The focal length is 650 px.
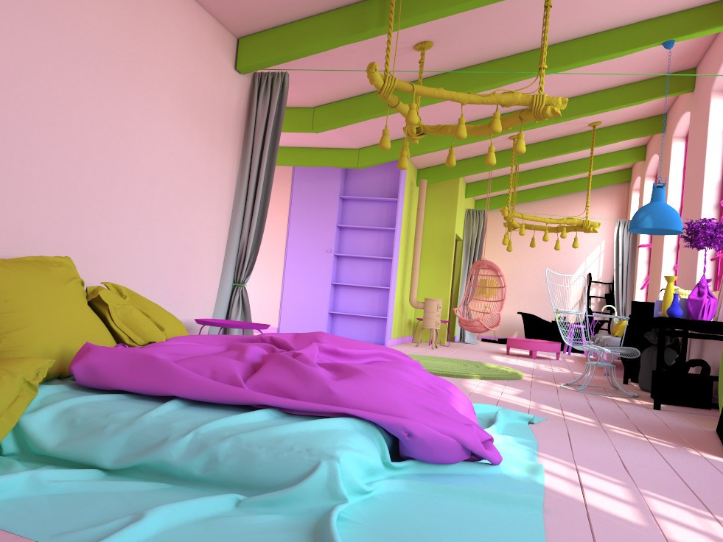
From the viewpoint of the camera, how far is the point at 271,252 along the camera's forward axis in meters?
10.8

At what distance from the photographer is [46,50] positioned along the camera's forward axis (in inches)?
145

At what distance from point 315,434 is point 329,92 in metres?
5.62

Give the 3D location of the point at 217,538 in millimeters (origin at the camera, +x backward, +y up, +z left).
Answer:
(-1902, -785, 421)

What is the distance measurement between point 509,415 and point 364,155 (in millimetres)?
6037

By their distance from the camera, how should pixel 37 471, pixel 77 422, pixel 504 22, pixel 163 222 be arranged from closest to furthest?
1. pixel 37 471
2. pixel 77 422
3. pixel 163 222
4. pixel 504 22

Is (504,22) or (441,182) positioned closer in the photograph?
(504,22)

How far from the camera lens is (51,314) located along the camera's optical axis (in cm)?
305

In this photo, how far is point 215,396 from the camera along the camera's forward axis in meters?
2.68

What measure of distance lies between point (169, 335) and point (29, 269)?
3.25ft

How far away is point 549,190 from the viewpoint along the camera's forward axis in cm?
1486

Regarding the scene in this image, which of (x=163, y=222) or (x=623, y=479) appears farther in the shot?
(x=163, y=222)

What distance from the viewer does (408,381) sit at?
10.8 feet

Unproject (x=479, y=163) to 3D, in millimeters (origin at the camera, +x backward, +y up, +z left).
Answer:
(-11266, 1841, -2025)

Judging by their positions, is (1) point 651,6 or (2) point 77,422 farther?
(1) point 651,6

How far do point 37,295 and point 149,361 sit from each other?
71cm

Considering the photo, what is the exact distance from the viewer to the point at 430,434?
2.71 meters

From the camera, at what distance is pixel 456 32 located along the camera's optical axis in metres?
6.43

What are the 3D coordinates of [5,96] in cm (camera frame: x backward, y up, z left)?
(-342, 91, 186)

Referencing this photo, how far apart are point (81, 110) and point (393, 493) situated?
9.79 ft

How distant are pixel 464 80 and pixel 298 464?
5940 mm

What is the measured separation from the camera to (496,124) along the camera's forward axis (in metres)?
5.30

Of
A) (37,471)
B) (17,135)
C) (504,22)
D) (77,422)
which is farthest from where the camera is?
(504,22)
